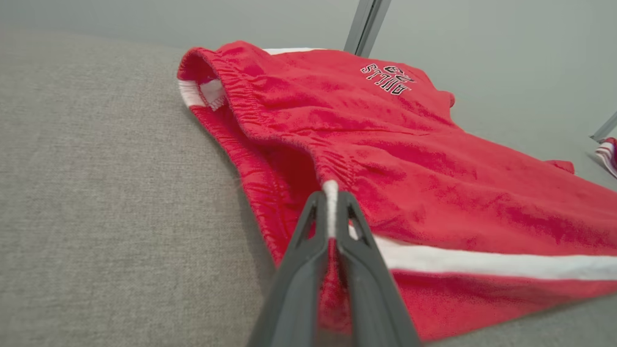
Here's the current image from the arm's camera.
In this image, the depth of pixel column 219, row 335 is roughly 11.9 centimetres.
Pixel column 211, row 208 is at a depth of 16.1 centimetres.
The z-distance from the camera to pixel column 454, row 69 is 73.4 centimetres.
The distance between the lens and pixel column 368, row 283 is 6.8 centimetres.
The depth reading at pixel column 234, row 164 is 18.0 centimetres.
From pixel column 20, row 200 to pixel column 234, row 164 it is 9.7 centimetres.
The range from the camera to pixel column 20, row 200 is 14.3 centimetres.
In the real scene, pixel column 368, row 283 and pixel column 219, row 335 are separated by 8.0 centimetres, point to point.
